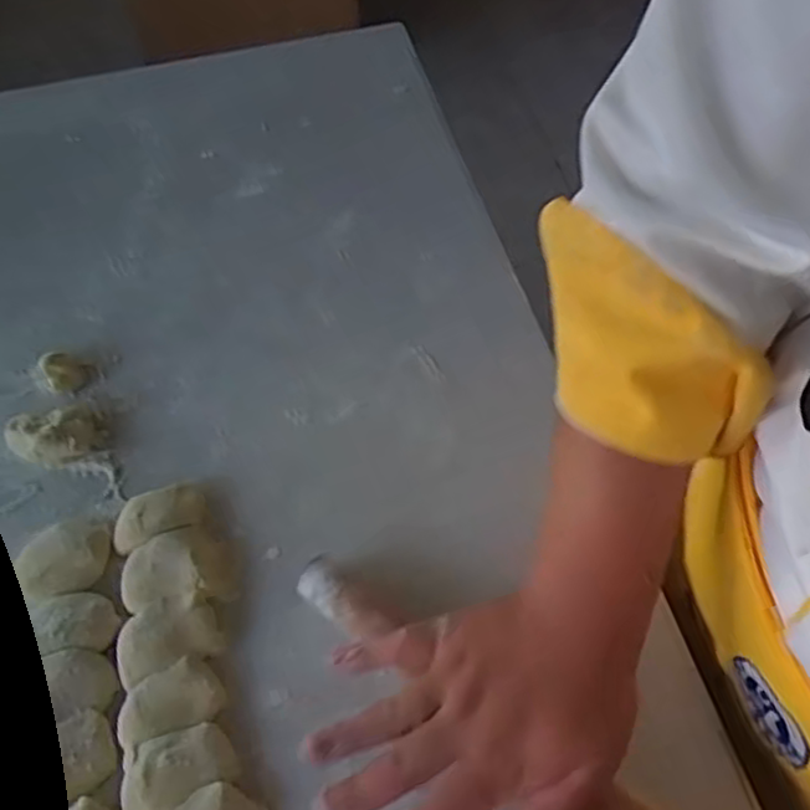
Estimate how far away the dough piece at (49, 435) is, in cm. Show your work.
Opposite edges: (6, 446), (106, 427)
Actual size ~ 6.5 cm
Size in pixels = sqrt((106 - 6)**2 + (446 - 427)**2) = 102 px
Focal length ~ 810 px
Depth = focal length * actual size / size in pixels = 810 * 6.5 / 102 = 51.6 cm
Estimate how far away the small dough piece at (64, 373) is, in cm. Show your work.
Opposite edges: (37, 369), (90, 369)
Actual size ~ 3.6 cm
Size in pixels = 90 - 37 = 53 px
Depth = focal length * actual size / size in pixels = 810 * 3.6 / 53 = 55.0 cm
